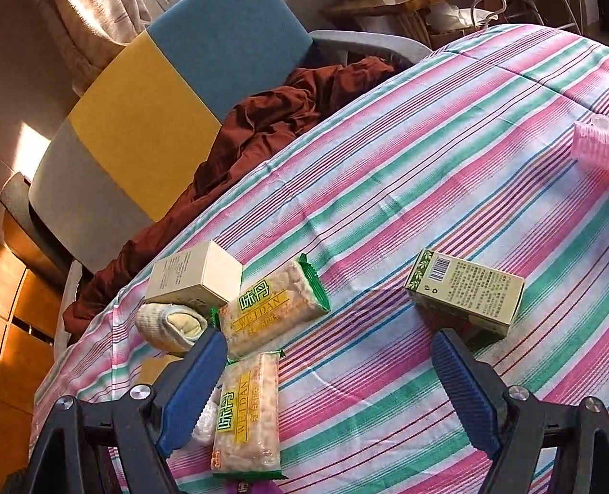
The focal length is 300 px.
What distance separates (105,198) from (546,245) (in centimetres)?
108.0

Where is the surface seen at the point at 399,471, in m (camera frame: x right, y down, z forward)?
(0.055, 0.137, 0.135)

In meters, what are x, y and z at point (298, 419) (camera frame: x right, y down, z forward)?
(-0.007, 0.125, 0.190)

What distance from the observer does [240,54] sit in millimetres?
709

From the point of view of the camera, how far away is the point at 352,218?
26.9 cm

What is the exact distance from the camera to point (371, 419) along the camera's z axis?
165mm

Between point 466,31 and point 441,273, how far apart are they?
0.89m

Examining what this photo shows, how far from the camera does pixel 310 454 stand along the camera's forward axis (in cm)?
17.0

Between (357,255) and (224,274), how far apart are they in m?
0.13

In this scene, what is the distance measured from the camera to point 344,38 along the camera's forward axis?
606 millimetres

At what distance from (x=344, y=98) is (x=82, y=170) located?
0.85m

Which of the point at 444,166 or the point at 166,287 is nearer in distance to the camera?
the point at 444,166

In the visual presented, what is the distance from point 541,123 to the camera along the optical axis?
20.6 cm

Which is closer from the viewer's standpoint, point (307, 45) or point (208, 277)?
point (208, 277)

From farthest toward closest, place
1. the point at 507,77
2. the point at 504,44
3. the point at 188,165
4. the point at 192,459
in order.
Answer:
the point at 188,165 → the point at 504,44 → the point at 507,77 → the point at 192,459

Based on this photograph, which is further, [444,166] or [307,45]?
[307,45]

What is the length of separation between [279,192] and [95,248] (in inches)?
36.77

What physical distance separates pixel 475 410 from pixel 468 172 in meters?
0.22

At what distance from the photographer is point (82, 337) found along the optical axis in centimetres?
48.3

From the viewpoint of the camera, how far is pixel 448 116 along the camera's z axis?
27.5 cm

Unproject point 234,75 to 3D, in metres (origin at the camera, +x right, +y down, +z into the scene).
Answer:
(-0.212, -0.494, 0.739)

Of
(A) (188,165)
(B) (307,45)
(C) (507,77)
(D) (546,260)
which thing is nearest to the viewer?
(D) (546,260)

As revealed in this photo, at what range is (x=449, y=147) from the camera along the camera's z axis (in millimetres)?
252
